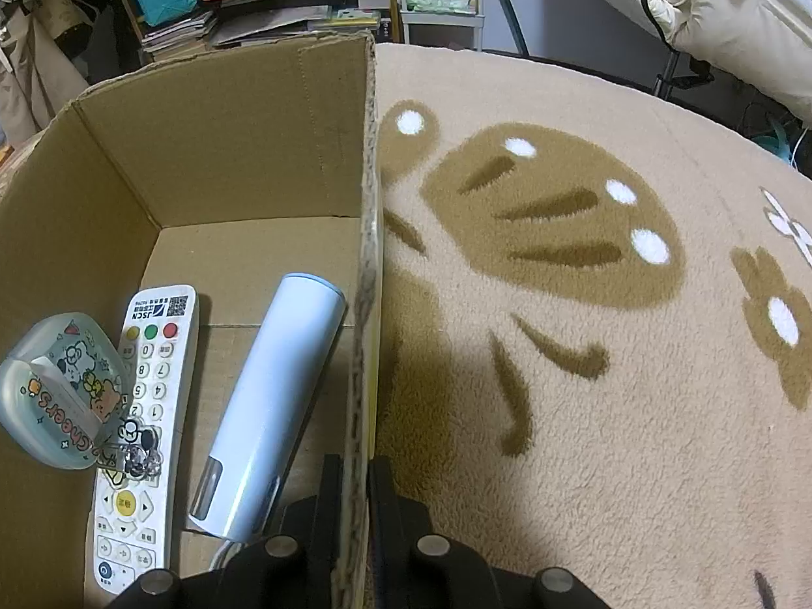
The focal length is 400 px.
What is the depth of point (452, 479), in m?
0.154
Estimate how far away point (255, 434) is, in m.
0.145
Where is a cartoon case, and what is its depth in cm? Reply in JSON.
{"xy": [56, 392], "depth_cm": 12.2}
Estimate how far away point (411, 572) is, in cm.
7.1
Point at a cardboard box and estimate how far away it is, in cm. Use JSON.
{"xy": [223, 174], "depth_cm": 18.3}
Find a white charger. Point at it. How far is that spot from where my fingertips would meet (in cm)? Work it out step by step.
Where the fingertips would meet: pixel (355, 475), depth ≈ 12.9 cm
White charger: pixel (244, 471), depth ≈ 14.1 cm
Forward = object depth − fingertip depth = 14.1 − 12.9 = 1.2 cm
Right of the fingertips ≈ -4.1 cm
Down from the fingertips ≈ 0.3 cm
Total distance = √(forward² + right² + down²) = √(1.2² + (-4.1)² + 0.3²) = 4.3 cm
